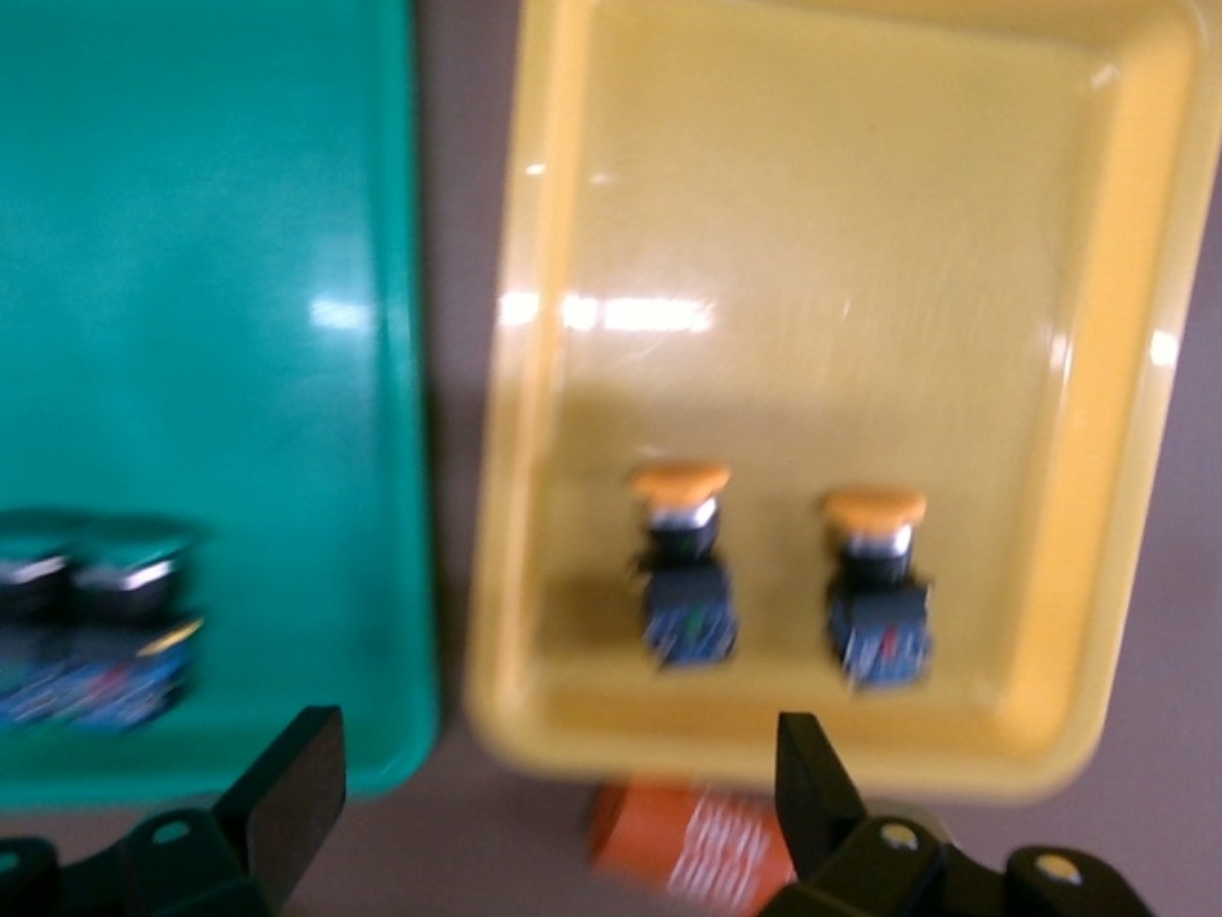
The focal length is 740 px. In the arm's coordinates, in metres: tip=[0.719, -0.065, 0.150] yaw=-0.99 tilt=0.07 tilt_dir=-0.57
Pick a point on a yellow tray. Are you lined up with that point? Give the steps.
Yellow tray: pixel (1127, 381)
Spot straight below the gripper: (565, 571)
Gap right in the picture ≈ 0.232 m
Gap up in the picture ≈ 0.078 m
Picture right, in the arm's axes = (cos(yaw), sin(yaw)) = (cos(-0.99), sin(-0.99)) = (0.549, -0.836)
Picture up, in the arm's axes = (-sin(yaw), cos(yaw)) = (0.836, 0.549)
Move = gap right * picture right + gap up * picture up = 0.232 * (0.549, -0.836) + 0.078 * (0.836, 0.549) = (0.193, -0.151) m
New position = tip + move = (0.719, -0.065) + (0.193, -0.151) = (0.912, -0.216) m
Length of the move = sqrt(0.193^2 + (-0.151)^2) = 0.245 m
Lined up (within 0.02 m)? 0.245 >= 0.02, so no
